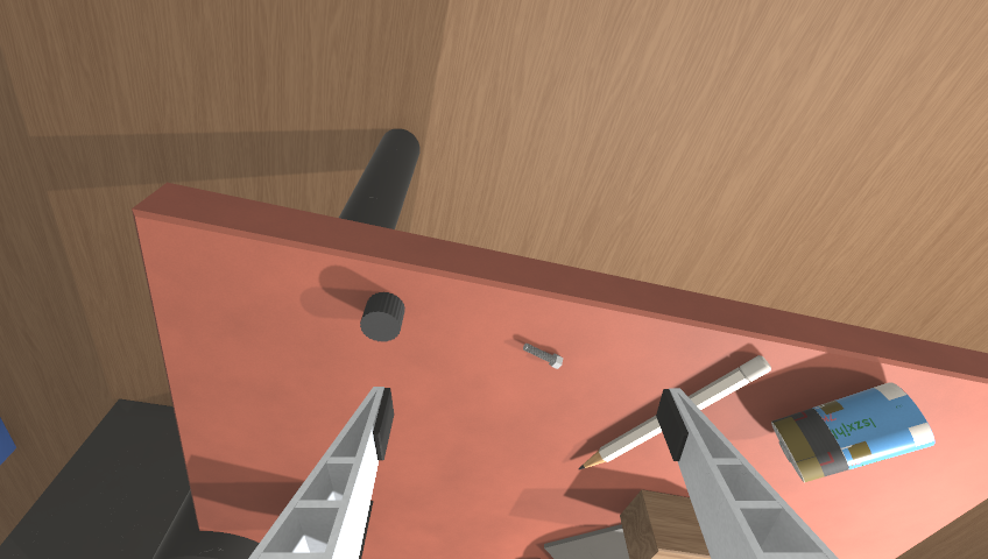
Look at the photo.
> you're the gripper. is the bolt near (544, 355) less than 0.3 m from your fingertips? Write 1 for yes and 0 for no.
1
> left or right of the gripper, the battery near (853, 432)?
right
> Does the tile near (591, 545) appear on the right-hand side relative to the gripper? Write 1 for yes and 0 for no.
1
